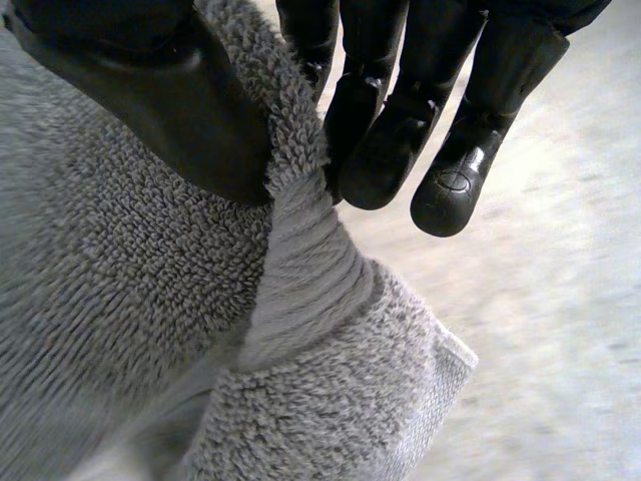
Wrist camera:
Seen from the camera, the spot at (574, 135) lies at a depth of 64.0cm.
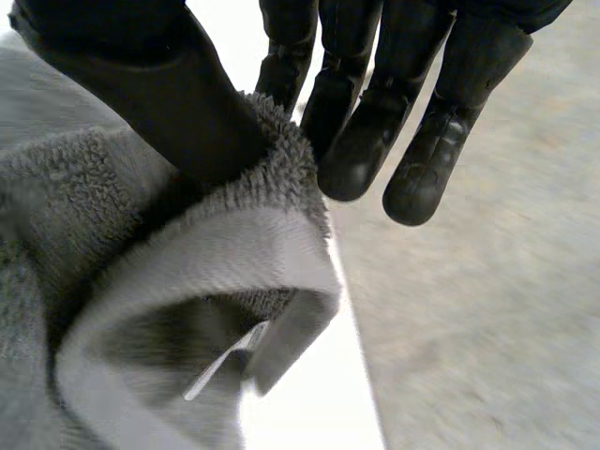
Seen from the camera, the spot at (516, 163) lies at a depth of 62.3cm.
